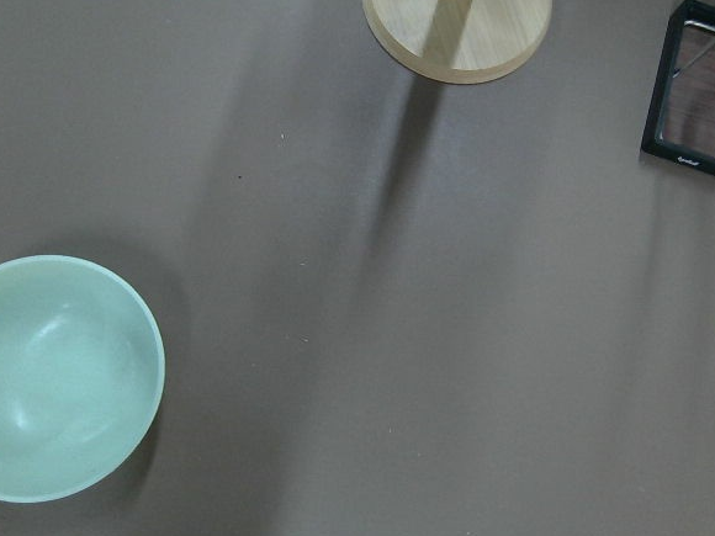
What's the distance from my viewpoint to the surface at [271, 254]? Close to 397 mm.
Quick one: the surface at [292, 456] or the surface at [703, 6], which is farther out from the camera? The farther one is the surface at [703, 6].
What depth would a depth sensor at the camera report for the surface at [338, 228]? Estimated at 404 mm.
Depth estimate for the surface at [171, 37], please. About 423 mm.
